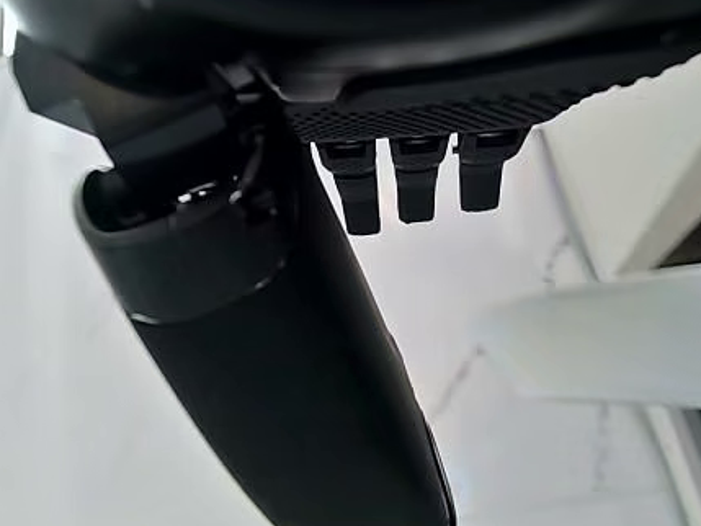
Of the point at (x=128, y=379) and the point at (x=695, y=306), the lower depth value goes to the point at (x=695, y=306).
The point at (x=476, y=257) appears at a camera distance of 524 mm.
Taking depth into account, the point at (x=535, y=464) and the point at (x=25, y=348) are 660 mm apart.
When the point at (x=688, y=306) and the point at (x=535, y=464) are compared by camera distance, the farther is the point at (x=535, y=464).
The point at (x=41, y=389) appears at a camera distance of 648 mm.
